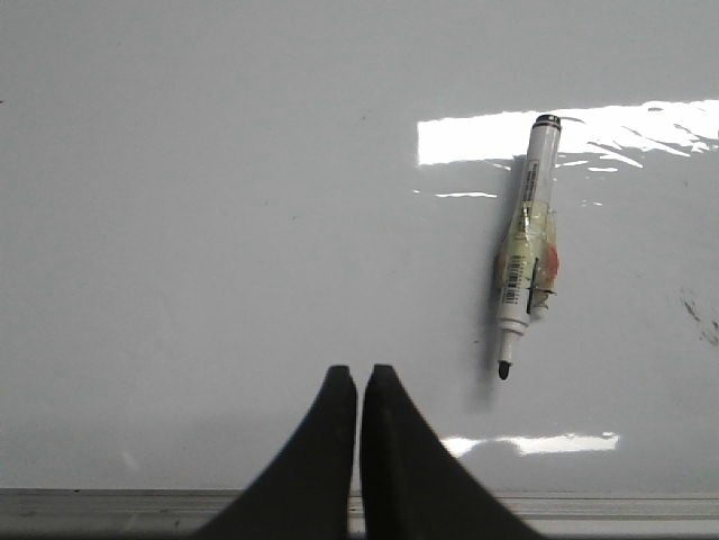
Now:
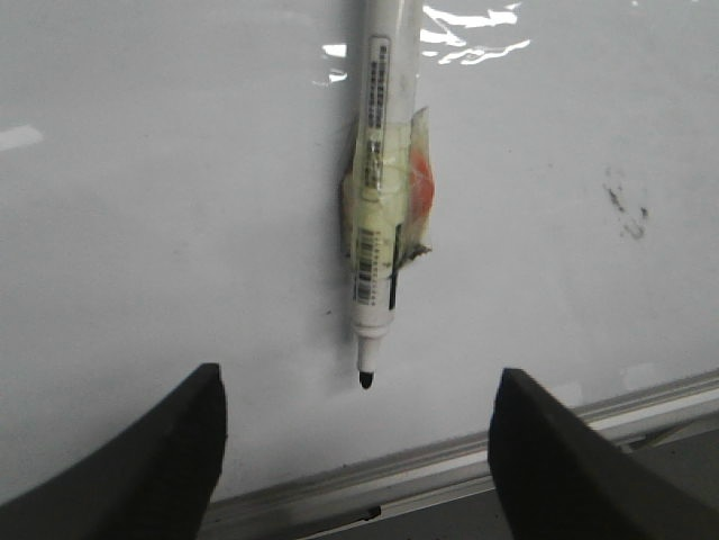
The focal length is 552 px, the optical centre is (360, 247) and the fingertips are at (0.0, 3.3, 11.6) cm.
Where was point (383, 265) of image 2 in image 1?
[525, 278]
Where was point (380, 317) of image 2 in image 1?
[520, 314]
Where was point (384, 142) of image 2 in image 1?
[532, 207]
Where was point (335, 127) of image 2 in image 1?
[496, 224]
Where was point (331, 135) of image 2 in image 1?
[494, 228]
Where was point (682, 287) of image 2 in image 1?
out of view
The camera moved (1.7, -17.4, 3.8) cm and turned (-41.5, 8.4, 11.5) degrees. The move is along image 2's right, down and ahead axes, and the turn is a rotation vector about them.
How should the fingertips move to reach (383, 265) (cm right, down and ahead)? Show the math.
In image 1: (525, 278)
Lens distortion: small
With the camera's turn undone = (525, 278) rotated by (41.5, -8.4, -11.5) degrees = (426, -217)
Parallax in y = -217 - 265 = -482 px
Pixels from centre = -217 - 247 = -464 px
Depth = (focal length * move down - pixels from centre * move ahead) / parallax = (552 * (-17.4) - (-464) * 3.8) / (-482) = (-9604.8 - (-1763.2)) / (-482) = -7841.6 / (-482) = 16.3 cm
Right of the camera = (x - centre x) * depth / focal length = (383 - 360) * 16.3 / 552 = 0.7 cm
Down from the camera = (y - centre y) * depth / focal length = (265 - 247) * 16.3 / 552 = 0.5 cm
From the fingertips = (right, down, depth) - fingertips = (0.7, 0.5, 16.3) - (0.0, 3.3, 11.6) = (0.7, -2.8, 4.7) cm
Would the fingertips close on that exact spot? no
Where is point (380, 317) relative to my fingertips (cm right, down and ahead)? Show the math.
In image 1: (520, 314)
Lens distortion: small
With the camera's turn undone = (520, 314) rotated by (41.5, -8.4, -11.5) degrees = (423, -161)
Parallax in y = -161 - 317 = -478 px
Pixels from centre = -161 - 247 = -408 px
Depth = (focal length * move down - pixels from centre * move ahead) / parallax = (552 * (-17.4) - (-408) * 3.8) / (-478) = (-9604.8 - (-1550.4)) / (-478) = -8054.4 / (-478) = 16.9 cm
Right of the camera = (x - centre x) * depth / focal length = (380 - 360) * 16.9 / 552 = 0.6 cm
Down from the camera = (y - centre y) * depth / focal length = (317 - 247) * 16.9 / 552 = 2.1 cm
From the fingertips = (right, down, depth) - fingertips = (0.6, 2.1, 16.9) - (0.0, 3.3, 11.6) = (0.6, -1.2, 5.3) cm
Would the fingertips close on that exact spot? no
